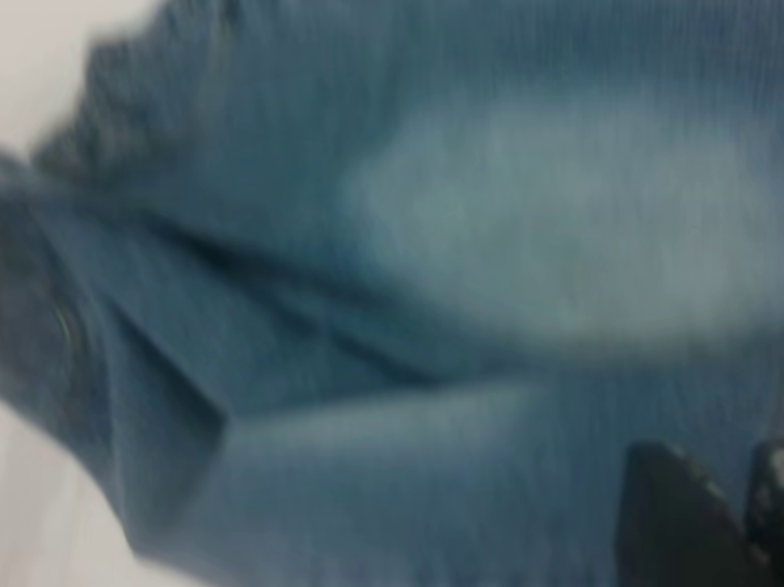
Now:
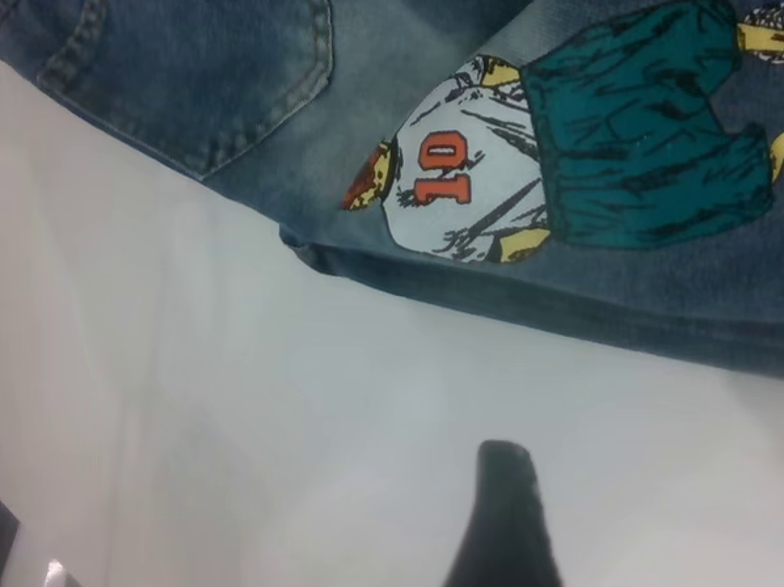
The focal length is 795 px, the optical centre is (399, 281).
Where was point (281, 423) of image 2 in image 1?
out of view
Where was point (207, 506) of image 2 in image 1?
out of view
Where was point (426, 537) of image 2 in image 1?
out of view
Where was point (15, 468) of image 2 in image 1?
out of view
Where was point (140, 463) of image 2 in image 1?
out of view
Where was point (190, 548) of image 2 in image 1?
out of view
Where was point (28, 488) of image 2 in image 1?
out of view
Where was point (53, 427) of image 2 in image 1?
out of view
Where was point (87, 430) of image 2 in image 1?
out of view
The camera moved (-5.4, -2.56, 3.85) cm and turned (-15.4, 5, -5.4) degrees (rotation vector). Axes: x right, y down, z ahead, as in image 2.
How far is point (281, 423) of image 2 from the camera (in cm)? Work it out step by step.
Same point in image 1: out of view, so can't triangulate
Estimated depth ≈ 35.1 cm
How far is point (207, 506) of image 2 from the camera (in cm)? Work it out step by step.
Same point in image 1: out of view, so can't triangulate
Estimated depth ≈ 37.9 cm
